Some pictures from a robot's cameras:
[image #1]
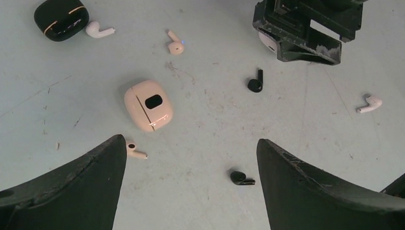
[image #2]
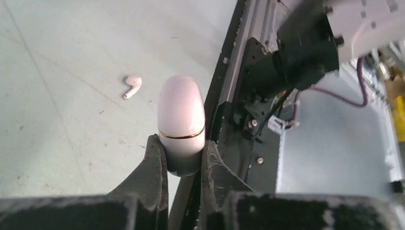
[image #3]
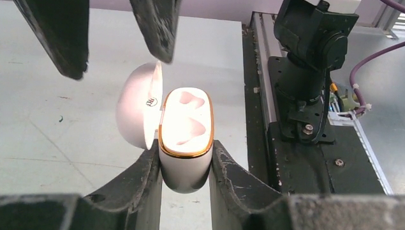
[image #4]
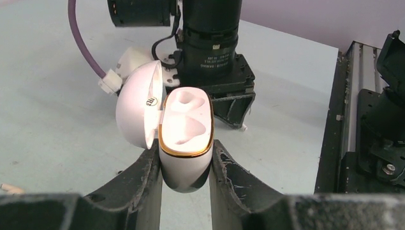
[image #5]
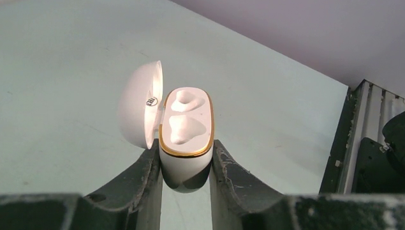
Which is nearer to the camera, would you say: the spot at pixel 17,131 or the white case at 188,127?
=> The white case at 188,127 is closest.
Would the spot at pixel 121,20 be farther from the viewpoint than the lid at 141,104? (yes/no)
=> yes
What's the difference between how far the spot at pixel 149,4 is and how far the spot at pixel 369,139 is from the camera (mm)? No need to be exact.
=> I'd say 196 mm.
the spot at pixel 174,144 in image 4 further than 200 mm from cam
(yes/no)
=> no
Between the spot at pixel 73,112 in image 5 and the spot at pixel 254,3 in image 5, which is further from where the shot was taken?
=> The spot at pixel 254,3 in image 5, it's more distant.
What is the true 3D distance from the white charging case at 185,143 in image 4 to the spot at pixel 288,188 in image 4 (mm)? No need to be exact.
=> About 258 mm.
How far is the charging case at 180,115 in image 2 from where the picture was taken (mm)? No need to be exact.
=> Close to 120 mm.
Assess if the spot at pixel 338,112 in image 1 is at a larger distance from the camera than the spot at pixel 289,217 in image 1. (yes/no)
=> yes
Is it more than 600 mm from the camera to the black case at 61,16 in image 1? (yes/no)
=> no
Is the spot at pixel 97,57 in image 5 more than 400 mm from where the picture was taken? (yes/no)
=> yes
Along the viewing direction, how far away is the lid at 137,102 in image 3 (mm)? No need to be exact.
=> Estimated at 101 mm.
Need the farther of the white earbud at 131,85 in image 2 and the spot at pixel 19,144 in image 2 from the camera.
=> Looks like the white earbud at 131,85 in image 2.
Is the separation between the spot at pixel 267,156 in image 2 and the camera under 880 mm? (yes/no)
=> yes
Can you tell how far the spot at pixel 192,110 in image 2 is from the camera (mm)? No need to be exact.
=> Depth: 122 mm.
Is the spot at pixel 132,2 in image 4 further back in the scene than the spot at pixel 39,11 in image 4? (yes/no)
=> no
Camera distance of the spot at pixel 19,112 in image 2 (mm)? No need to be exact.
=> Close to 240 mm.
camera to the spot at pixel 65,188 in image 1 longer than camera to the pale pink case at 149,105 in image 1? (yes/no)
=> no
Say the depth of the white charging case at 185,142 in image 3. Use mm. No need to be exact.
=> 108 mm from the camera.
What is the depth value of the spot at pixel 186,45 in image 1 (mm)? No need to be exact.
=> Roughly 331 mm.
